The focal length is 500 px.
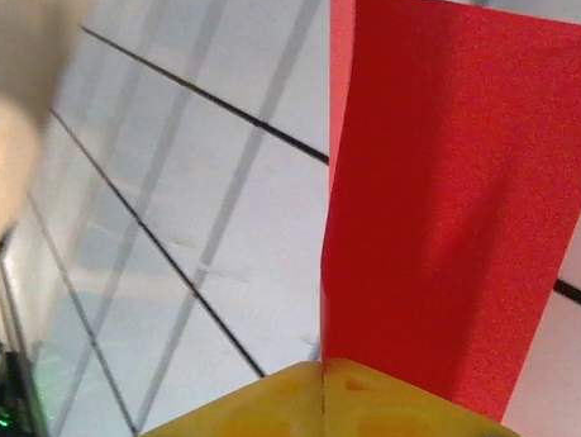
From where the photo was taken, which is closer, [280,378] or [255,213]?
[280,378]

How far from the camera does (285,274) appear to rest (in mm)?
230

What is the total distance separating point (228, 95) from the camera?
0.30m

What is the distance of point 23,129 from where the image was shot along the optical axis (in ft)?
2.11

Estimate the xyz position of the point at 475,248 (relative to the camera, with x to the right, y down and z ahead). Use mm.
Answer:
(52, 9, 139)

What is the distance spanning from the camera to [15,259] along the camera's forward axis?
58.3 centimetres

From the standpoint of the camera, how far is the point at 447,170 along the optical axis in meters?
0.14

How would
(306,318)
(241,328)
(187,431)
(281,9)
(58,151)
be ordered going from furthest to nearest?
(58,151) > (281,9) > (241,328) > (306,318) > (187,431)

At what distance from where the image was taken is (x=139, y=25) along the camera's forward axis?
42.6 cm

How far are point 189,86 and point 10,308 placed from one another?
14.80 inches

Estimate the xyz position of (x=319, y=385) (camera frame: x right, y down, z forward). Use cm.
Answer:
(0.5, 2.6, 7.9)

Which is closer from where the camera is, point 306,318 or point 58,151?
point 306,318

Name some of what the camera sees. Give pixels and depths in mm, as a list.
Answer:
- red sheet [462,210]: 138 mm

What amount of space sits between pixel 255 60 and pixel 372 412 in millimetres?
243

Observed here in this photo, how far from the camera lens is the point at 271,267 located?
239 millimetres

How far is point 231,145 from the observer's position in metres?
0.28

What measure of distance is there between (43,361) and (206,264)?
26.1 centimetres

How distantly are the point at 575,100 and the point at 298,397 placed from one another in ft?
0.36
